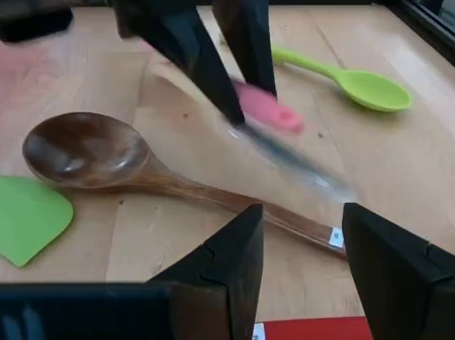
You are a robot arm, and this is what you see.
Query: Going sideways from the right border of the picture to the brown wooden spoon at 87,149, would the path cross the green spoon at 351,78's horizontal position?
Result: Yes.
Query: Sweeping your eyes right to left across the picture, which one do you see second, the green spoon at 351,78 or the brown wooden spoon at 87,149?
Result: The brown wooden spoon.
